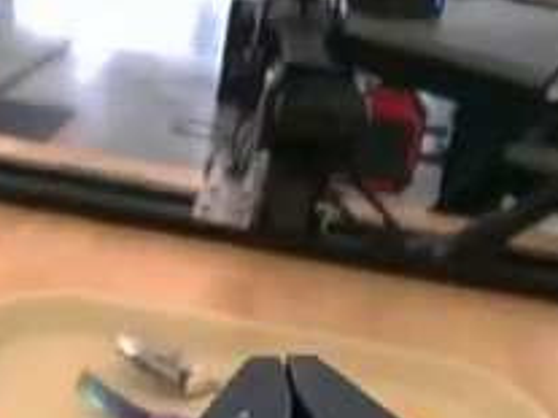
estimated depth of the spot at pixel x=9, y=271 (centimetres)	62.8
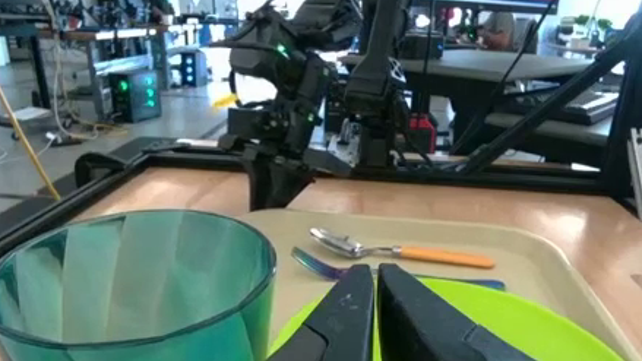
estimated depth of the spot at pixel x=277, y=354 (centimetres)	6.5
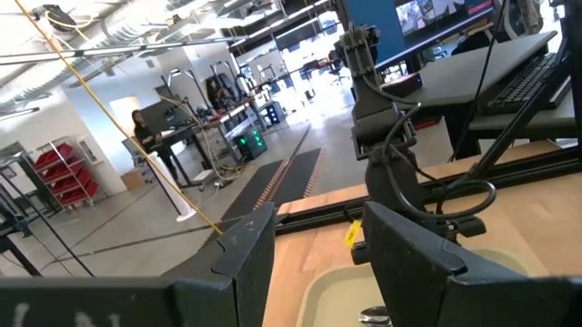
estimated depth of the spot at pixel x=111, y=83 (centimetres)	487.6
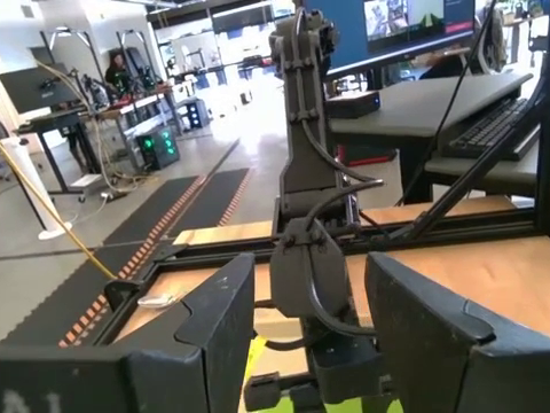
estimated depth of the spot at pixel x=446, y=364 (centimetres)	6.5
